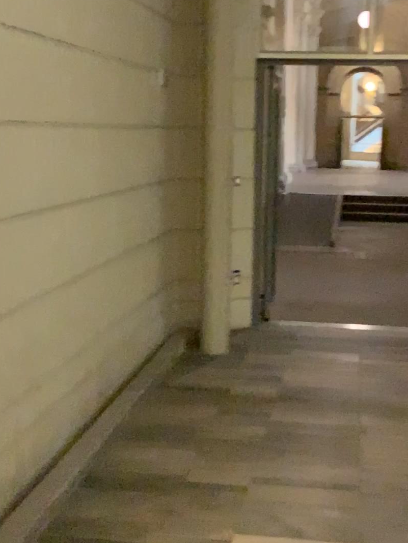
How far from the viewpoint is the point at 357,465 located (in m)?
3.89

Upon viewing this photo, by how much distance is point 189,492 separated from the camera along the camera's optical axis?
362cm

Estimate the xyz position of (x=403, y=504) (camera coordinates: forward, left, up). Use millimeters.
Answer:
(3487, -859, -1001)

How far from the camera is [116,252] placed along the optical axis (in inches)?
188

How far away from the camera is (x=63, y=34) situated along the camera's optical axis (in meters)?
3.72

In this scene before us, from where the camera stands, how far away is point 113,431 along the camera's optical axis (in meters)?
4.24

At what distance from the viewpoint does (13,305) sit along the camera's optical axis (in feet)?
11.2

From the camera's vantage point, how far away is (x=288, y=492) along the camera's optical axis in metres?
3.62

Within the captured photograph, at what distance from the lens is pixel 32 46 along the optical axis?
340 cm

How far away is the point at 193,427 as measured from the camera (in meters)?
4.36
